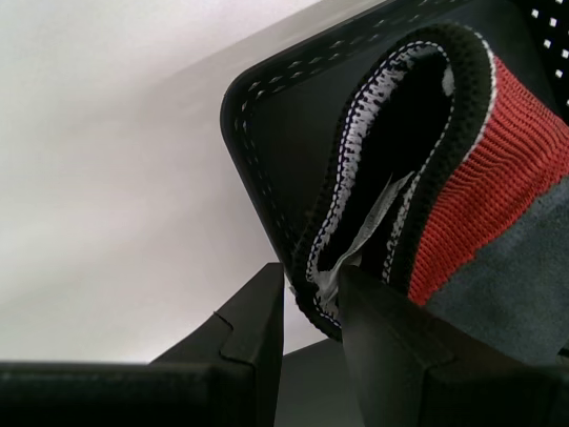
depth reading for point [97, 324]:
0.291 metres
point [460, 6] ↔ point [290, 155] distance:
0.133 metres
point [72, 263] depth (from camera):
0.283 metres
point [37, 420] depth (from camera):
0.035 metres
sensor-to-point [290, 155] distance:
0.260 metres
